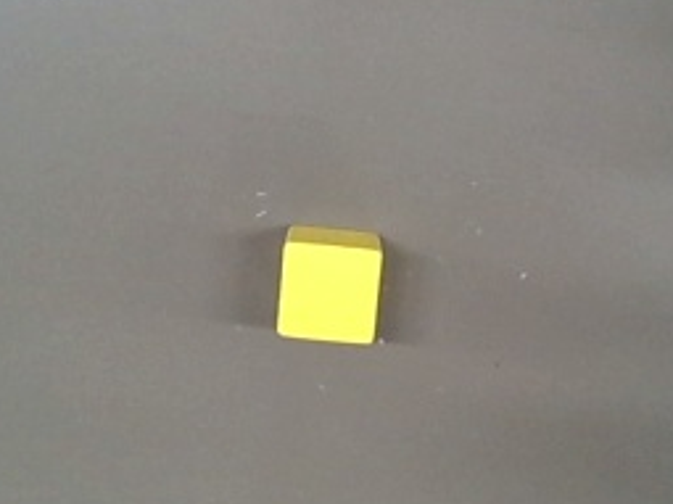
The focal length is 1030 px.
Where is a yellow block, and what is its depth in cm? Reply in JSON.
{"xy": [331, 267], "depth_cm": 51.7}
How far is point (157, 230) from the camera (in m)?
0.562
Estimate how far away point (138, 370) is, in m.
0.573
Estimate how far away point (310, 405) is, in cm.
57.6
